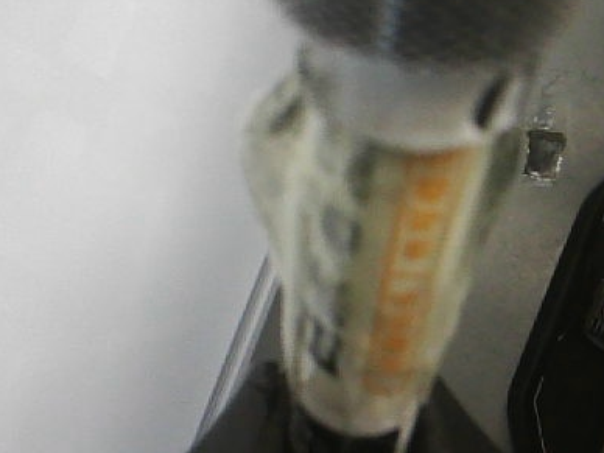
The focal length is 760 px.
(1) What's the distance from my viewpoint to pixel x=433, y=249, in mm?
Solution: 78mm
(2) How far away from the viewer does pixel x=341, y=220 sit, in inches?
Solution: 3.1in
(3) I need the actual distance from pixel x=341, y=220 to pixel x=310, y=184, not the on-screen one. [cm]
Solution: 0.5cm
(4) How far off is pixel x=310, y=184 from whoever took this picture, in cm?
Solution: 8.0cm
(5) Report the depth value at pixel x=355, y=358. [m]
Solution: 0.088m
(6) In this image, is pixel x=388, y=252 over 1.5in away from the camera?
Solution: Yes
